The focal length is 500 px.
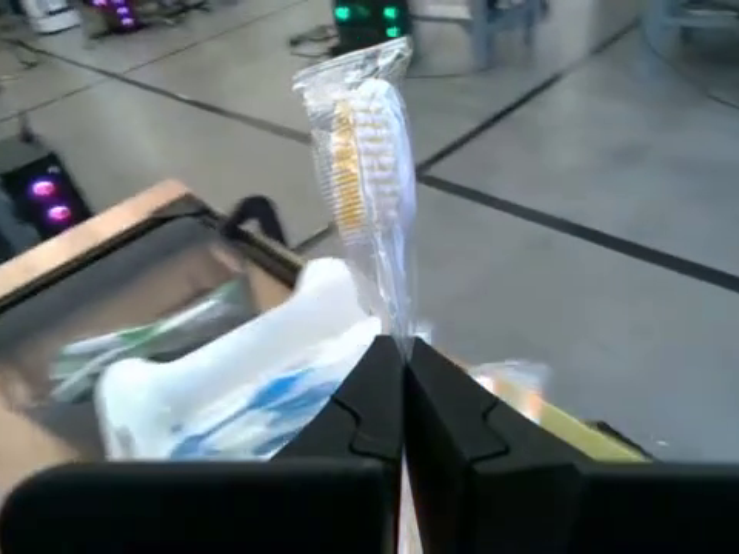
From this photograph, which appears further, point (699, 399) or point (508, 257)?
point (508, 257)

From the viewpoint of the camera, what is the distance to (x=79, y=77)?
174.50 inches

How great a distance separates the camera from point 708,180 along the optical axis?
1882mm

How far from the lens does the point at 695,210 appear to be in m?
1.774

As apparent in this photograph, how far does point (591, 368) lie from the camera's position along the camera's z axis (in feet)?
4.445

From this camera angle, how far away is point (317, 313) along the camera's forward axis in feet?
1.309

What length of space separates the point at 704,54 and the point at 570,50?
70.9 cm

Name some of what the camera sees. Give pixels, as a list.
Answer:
- wrapped toothbrush (368, 170)

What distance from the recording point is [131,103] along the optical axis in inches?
147.98

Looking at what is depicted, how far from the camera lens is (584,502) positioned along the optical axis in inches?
1.50

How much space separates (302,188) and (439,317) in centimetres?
106.6

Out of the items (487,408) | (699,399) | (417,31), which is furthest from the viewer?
(417,31)

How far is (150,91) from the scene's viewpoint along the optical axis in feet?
12.886

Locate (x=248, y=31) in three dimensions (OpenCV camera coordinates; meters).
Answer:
(-1.165, -2.361, 4.737)

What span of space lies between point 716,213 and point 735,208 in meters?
0.069

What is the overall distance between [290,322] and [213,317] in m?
0.067

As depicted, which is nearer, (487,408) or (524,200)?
(487,408)

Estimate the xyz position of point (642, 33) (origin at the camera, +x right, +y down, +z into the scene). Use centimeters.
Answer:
(168.4, -150.5, 309.6)
